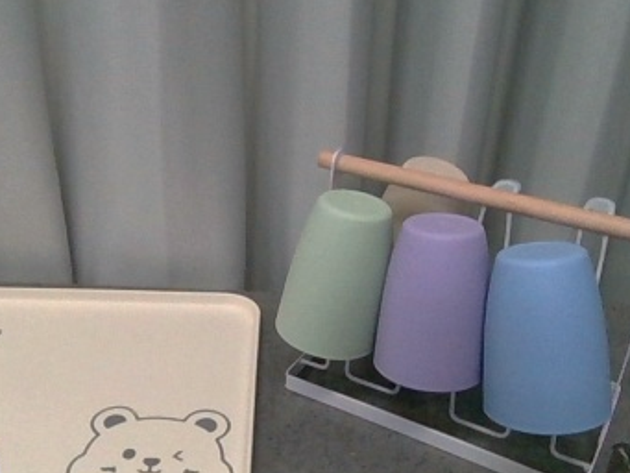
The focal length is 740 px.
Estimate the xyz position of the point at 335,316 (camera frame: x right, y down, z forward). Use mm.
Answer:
(13, 57, 524)

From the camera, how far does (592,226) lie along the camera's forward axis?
19.50 inches

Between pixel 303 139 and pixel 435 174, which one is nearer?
pixel 435 174

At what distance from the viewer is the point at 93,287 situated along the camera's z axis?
2.344 feet

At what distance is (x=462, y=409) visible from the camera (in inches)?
22.34

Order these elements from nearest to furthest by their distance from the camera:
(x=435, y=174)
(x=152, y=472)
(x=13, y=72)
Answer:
1. (x=152, y=472)
2. (x=435, y=174)
3. (x=13, y=72)

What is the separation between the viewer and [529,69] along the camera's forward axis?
699 mm

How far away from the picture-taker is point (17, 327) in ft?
2.153

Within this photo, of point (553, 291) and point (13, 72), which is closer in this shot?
point (553, 291)

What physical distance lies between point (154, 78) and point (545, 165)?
1.195 ft

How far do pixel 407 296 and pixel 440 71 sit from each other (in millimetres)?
263

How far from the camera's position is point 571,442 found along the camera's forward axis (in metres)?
0.544

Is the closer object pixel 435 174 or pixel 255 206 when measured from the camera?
pixel 435 174

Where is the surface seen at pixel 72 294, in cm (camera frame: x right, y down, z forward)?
(-23.8, 5.7, 70.1)

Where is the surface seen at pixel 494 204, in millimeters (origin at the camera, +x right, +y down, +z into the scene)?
(120, -21, 521)

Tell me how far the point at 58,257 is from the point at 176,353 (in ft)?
0.590

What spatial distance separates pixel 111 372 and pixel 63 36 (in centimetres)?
29.5

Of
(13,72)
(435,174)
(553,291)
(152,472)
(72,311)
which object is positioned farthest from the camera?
(72,311)

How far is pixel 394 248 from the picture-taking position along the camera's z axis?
518 mm

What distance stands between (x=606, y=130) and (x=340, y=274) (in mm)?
314

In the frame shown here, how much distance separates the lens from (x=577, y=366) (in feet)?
1.522

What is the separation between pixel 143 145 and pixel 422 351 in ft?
1.062

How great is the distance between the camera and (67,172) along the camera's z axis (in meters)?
0.693
